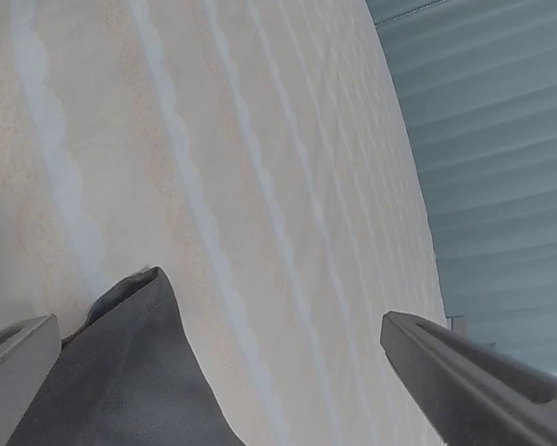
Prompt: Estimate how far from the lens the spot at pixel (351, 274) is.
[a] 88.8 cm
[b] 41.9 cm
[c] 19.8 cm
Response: b

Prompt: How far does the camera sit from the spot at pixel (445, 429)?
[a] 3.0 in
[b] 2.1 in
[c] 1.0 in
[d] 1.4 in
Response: a

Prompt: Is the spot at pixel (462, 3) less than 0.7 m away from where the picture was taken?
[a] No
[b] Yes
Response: a

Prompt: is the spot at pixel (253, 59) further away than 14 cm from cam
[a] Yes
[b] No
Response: a

